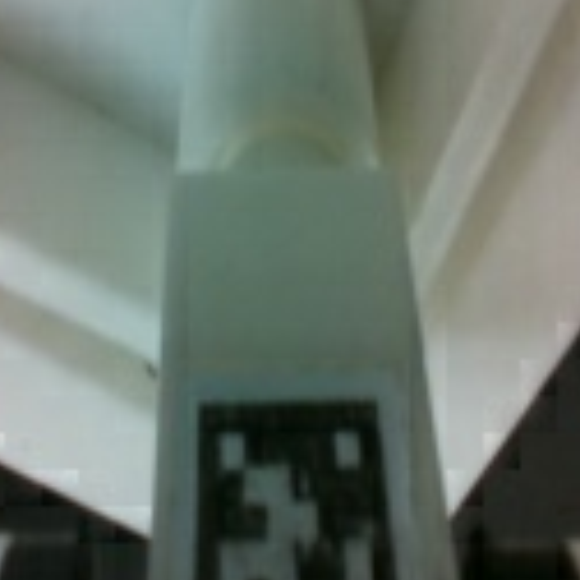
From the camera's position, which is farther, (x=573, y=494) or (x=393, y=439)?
(x=573, y=494)

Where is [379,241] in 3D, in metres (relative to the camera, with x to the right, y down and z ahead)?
(0.010, -0.003, 0.080)

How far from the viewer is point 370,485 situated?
69 millimetres

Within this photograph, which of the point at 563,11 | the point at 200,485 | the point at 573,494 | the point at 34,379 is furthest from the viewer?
the point at 573,494

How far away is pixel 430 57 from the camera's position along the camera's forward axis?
119mm

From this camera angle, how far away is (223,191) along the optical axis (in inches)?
3.23

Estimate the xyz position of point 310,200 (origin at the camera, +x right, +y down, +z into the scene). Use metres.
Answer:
(0.002, -0.006, 0.082)

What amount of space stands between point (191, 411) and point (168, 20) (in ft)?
0.212

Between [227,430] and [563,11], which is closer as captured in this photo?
[227,430]

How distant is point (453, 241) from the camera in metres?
0.114

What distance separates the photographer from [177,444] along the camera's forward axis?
0.069 metres

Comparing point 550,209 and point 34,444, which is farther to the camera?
point 34,444

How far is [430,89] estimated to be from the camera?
4.62 inches

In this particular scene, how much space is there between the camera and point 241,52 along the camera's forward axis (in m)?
0.106

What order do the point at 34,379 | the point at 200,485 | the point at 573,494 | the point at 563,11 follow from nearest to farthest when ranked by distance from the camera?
the point at 200,485 < the point at 563,11 < the point at 34,379 < the point at 573,494

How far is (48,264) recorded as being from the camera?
11.5cm

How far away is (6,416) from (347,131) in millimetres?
71

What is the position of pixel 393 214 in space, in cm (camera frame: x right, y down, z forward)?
(1.1, -0.5, 8.2)

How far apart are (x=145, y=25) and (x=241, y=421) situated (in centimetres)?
6.7

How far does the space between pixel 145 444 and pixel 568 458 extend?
108 millimetres

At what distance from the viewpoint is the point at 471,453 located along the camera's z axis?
134mm

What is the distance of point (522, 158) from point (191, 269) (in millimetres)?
54
